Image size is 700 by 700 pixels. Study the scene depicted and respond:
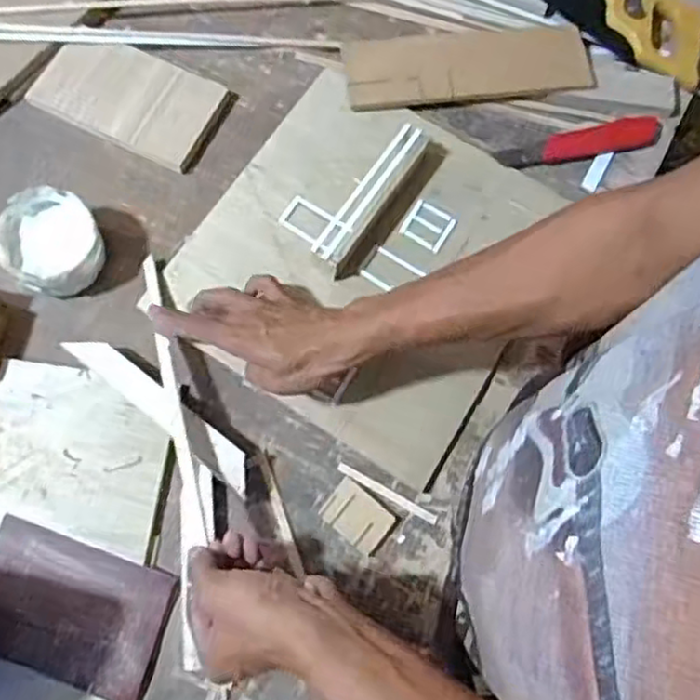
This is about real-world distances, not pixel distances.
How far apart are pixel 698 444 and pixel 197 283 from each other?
471mm

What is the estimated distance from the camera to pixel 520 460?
0.420 metres

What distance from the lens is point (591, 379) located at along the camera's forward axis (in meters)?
0.375

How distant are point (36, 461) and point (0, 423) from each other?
48 millimetres

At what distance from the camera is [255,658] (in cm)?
46.0

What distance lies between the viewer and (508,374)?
66.1 centimetres

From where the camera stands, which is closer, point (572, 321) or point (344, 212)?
point (572, 321)

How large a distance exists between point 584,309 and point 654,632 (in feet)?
0.749

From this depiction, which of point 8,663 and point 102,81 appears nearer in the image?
point 8,663

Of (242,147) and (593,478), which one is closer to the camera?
(593,478)

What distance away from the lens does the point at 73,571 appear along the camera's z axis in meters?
0.574

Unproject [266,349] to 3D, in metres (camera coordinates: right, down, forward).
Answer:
(-0.067, -0.002, 0.546)

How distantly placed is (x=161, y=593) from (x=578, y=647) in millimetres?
366

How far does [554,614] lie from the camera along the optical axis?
1.112 feet

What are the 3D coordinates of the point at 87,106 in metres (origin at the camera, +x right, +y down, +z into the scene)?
(-0.271, -0.253, 0.689)

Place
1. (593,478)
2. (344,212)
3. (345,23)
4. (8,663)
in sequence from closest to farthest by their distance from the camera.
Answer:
(593,478) → (8,663) → (344,212) → (345,23)

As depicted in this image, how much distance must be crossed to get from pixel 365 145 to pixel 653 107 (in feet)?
1.027

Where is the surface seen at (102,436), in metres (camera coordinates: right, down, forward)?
(-0.215, 0.073, 0.600)

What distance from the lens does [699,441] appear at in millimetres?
275

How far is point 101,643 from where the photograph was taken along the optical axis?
55.9 cm

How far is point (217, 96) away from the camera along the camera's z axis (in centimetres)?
71.0

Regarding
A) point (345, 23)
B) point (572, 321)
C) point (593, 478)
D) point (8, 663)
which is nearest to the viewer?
point (593, 478)

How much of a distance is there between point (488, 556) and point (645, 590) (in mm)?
142
